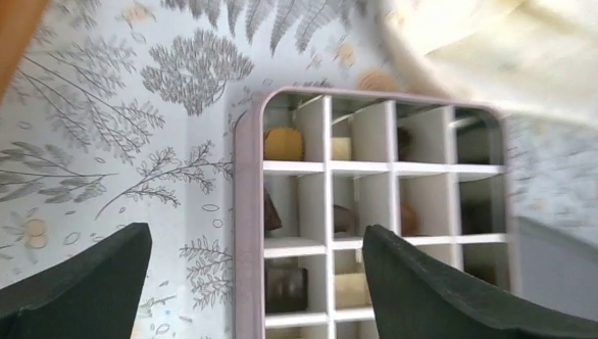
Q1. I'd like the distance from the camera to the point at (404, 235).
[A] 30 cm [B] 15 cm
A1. [A]

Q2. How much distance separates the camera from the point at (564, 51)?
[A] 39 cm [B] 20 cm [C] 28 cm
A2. [A]

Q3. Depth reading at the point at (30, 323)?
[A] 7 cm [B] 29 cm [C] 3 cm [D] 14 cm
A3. [A]

